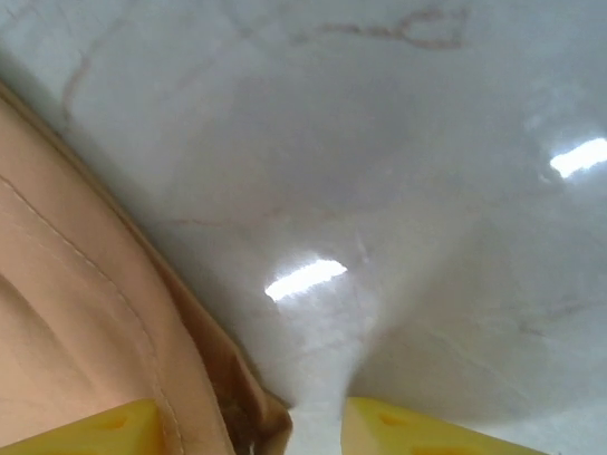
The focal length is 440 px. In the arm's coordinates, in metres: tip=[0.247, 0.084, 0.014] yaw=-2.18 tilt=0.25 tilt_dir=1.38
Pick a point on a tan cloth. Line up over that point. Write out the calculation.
Tan cloth: pixel (38, 309)
Where the gripper would land: (254, 410)
Gap right in the picture ≈ -0.047 m
Gap up in the picture ≈ 0.021 m
Picture right, in the arm's axes = (cos(yaw), sin(yaw)) = (cos(-2.18), sin(-2.18)) = (-0.572, -0.820)
Picture up, in the arm's axes = (-sin(yaw), cos(yaw)) = (0.820, -0.572)
Move = gap right · picture right + gap up · picture up = -0.047 · (-0.572, -0.820) + 0.021 · (0.820, -0.572) = (0.044, 0.027) m
New position = tip + move = (0.247, 0.084) + (0.044, 0.027) = (0.291, 0.111) m
Length of the move = √(0.044² + 0.027²) = 0.052 m
Lined up to begin with (within 0.02 m)? 0.052 ≥ 0.02, so no
